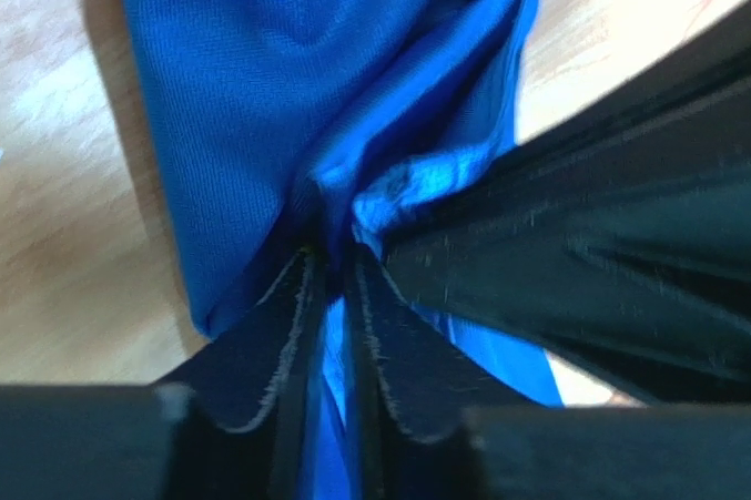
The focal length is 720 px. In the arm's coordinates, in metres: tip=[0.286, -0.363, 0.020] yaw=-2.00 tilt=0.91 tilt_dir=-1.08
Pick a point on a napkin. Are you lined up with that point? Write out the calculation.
Napkin: at (284, 48)
Going straight down, the gripper lands at: (333, 262)
Error right in the picture ≈ -0.012 m
Error up in the picture ≈ 0.044 m
Picture right, in the arm's axes = (cos(yaw), sin(yaw)) = (cos(-2.00), sin(-2.00)) = (-0.416, -0.909)
Picture up, in the arm's axes = (-sin(yaw), cos(yaw)) = (0.909, -0.416)
Move = error right * picture right + error up * picture up = -0.012 * (-0.416, -0.909) + 0.044 * (0.909, -0.416) = (0.045, -0.007) m
Goal = tip + move = (0.286, -0.363) + (0.045, -0.007) = (0.331, -0.370) m
Length of the move = sqrt(0.045^2 + (-0.007)^2) = 0.046 m
Lined up (within 0.02 m)? 0.046 >= 0.02, so no
